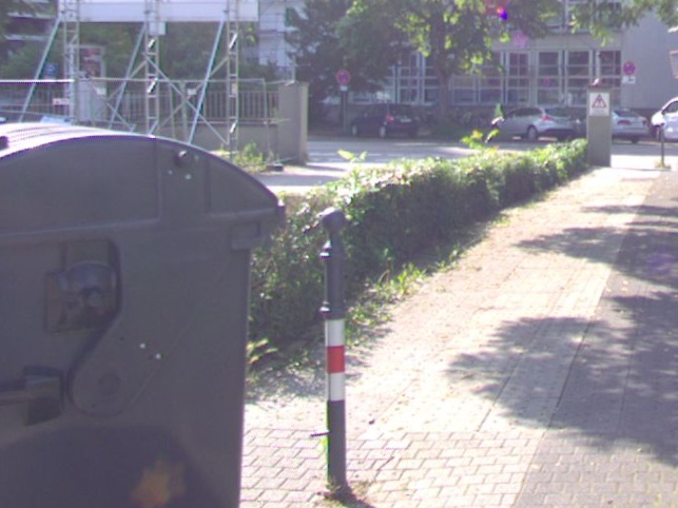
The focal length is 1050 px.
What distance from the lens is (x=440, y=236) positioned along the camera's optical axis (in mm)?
7839

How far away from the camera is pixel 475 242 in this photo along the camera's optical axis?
844cm

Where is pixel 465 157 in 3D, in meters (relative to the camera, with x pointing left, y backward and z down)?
(-5.40, -44.95, -3.96)

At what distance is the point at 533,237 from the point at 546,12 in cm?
430

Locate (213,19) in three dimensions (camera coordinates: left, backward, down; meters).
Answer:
(2.90, -25.53, -5.38)

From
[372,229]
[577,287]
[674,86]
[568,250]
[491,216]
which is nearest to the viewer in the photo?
[577,287]

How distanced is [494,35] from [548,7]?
32.3 meters

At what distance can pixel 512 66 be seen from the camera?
5402 cm

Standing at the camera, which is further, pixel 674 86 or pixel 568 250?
pixel 674 86

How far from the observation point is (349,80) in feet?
159

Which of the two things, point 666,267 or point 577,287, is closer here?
point 577,287

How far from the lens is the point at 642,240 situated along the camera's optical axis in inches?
469

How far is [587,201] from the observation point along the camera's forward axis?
55.0 feet

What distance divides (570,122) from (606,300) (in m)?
45.4

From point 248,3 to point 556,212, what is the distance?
14041 millimetres

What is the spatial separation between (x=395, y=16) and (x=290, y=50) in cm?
2206

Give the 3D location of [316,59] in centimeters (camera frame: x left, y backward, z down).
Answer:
(101, -5094, -899)

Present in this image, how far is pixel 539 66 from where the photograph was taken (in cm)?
5286

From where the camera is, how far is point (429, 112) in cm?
5804

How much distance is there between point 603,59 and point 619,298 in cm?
4459

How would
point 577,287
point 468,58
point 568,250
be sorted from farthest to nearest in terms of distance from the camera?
point 468,58
point 568,250
point 577,287

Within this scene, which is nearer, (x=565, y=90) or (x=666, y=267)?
(x=666, y=267)

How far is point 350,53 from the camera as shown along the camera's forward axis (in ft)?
166
